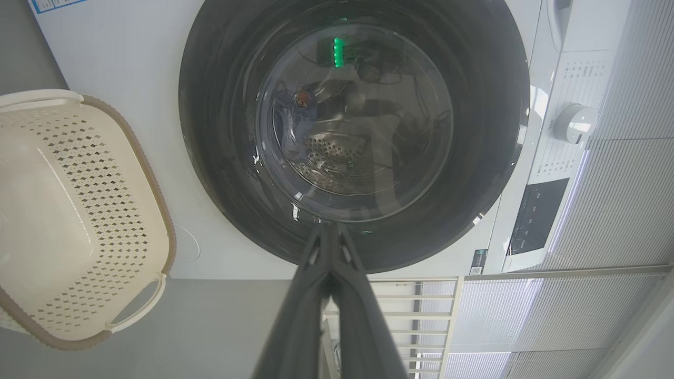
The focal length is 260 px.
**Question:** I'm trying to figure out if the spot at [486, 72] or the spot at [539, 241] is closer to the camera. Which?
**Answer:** The spot at [486, 72].

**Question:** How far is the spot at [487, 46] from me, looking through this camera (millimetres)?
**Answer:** 293 mm.

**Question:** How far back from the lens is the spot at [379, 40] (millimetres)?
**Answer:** 336 mm.

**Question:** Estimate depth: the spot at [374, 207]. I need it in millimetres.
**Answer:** 442 mm.

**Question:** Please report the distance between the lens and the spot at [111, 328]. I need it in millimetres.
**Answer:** 316 mm.

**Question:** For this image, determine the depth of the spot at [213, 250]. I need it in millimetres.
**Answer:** 517 mm.

